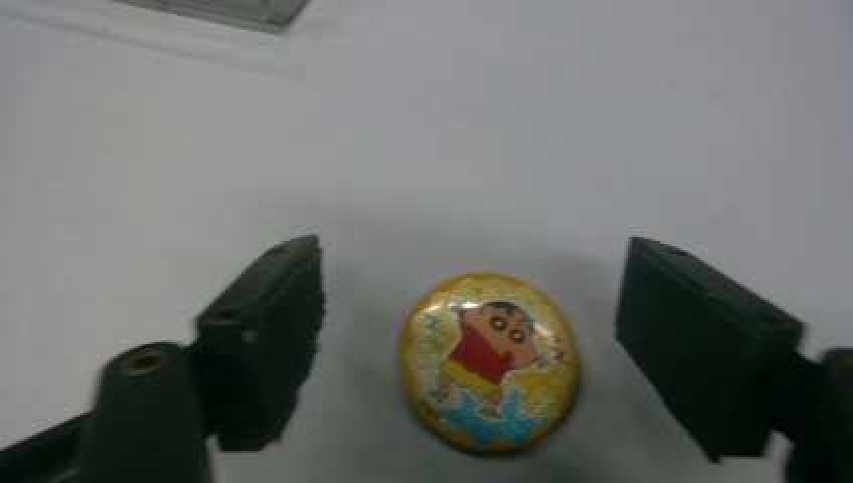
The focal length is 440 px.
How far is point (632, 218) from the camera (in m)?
0.137
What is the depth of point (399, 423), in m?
0.107
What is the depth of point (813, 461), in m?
0.059
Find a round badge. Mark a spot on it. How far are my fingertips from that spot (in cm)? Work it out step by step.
Where the fingertips would meet: pixel (460, 266), depth ≈ 11.2 cm
Round badge: pixel (489, 367), depth ≈ 10.8 cm
Forward = object depth - fingertip depth = 10.8 - 11.2 = -0.4 cm
Right of the fingertips ≈ 0.7 cm
Down from the fingertips ≈ 2.5 cm
Straight-line distance = sqrt(forward^2 + right^2 + down^2) = sqrt((-0.4)^2 + 0.7^2 + 2.5^2) = 2.6 cm
